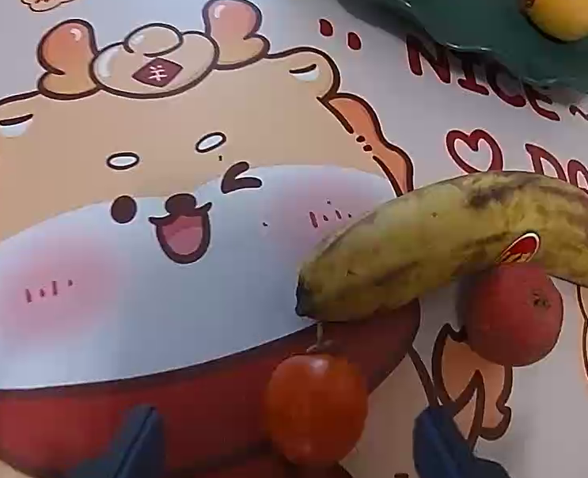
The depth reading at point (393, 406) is 5.6 inches.
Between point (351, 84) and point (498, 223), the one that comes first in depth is point (498, 223).
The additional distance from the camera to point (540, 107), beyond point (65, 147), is 2.9 inches.
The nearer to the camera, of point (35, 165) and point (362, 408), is point (362, 408).
